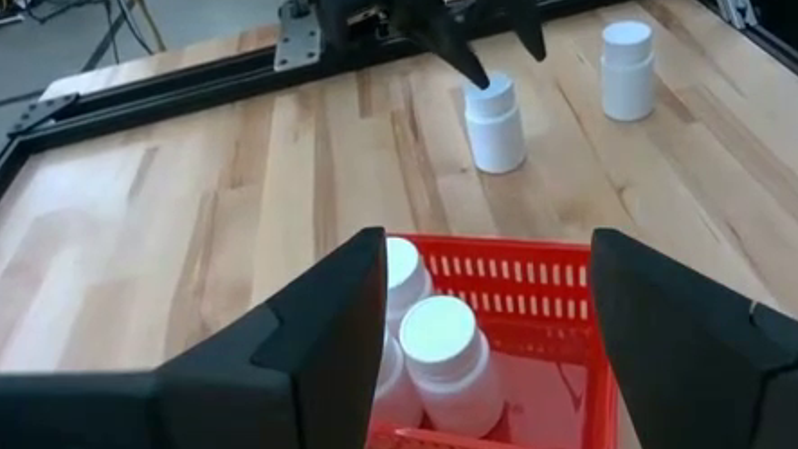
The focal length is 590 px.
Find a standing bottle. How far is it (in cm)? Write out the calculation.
Position in the image: (494, 123)
Edge pixels: (465, 128), (520, 119)
Size in the image = √((520 − 465)² + (128 − 119)²) = 56 px
Real size ≈ 4.7 cm
Distance from the camera = focal length × real size ÷ size in the image = 590 × 4.7 ÷ 56 = 49.5 cm
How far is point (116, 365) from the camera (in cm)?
40.1
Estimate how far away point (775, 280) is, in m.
0.386
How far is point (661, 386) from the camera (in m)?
0.080
